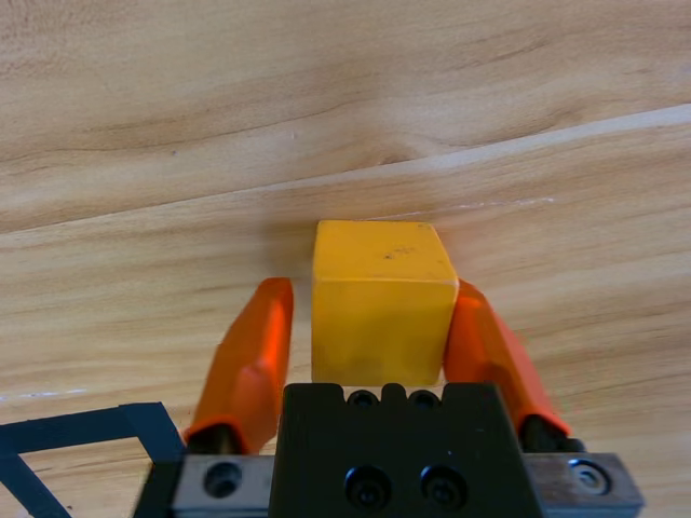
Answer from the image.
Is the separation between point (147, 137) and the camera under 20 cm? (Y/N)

Y

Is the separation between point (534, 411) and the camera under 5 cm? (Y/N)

N

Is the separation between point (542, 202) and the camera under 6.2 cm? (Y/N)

N

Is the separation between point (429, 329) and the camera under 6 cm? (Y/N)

N

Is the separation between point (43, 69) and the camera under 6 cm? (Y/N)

N

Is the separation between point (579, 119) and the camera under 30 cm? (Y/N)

Y

